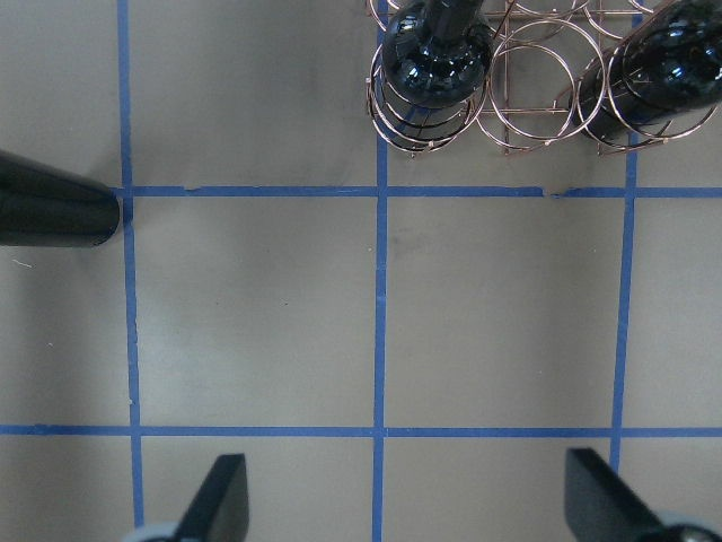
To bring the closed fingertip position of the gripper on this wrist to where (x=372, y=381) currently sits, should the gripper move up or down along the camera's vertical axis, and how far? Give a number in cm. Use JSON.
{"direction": "down", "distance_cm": 5.2}

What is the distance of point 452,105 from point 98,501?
0.518 meters

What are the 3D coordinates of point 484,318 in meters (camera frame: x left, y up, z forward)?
(-0.120, -0.047, 0.518)

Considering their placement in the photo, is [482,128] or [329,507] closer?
[482,128]

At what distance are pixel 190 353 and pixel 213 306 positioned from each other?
0.054 m

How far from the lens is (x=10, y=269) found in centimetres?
51.4

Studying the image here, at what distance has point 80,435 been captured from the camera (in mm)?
532

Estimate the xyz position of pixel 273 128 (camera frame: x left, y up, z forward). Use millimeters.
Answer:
(86, 136, 500)

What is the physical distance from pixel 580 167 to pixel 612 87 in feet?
0.388

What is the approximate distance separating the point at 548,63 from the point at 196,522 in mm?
502

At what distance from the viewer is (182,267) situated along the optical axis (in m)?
0.514

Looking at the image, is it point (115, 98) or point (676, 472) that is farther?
point (676, 472)

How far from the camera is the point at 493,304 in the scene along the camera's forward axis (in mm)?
517

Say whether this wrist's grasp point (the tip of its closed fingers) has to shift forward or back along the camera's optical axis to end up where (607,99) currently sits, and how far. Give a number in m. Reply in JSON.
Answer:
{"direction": "forward", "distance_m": 0.244}

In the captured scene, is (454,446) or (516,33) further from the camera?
(454,446)

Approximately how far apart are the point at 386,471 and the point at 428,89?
0.378m

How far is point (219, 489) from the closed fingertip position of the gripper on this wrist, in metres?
0.059

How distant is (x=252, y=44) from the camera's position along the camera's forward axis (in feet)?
1.612

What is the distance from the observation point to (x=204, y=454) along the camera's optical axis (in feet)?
1.752

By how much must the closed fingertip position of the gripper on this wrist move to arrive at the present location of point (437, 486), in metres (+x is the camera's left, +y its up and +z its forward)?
(-0.064, -0.162, 0.376)

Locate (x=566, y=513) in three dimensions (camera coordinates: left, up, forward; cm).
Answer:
(-5.6, -6.7, 14.5)

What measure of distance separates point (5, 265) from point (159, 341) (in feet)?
0.551

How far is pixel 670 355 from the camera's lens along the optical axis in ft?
1.711

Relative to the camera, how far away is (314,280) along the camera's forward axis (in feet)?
1.690

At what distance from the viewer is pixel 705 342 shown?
520 mm
